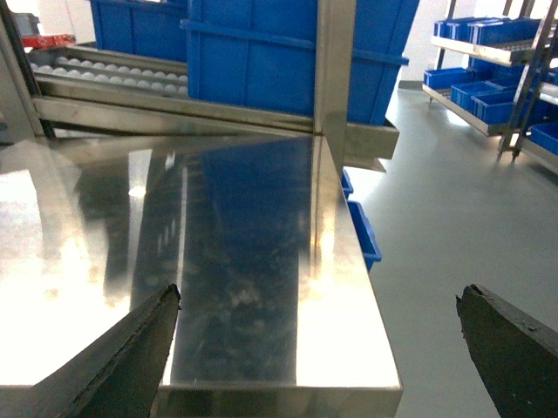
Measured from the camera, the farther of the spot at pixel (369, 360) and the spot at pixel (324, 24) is the spot at pixel (324, 24).
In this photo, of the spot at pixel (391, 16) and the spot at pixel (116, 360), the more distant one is the spot at pixel (391, 16).
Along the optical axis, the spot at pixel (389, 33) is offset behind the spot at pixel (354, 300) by thirty-nine centimetres.
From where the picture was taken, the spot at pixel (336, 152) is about seventy-five centimetres away.
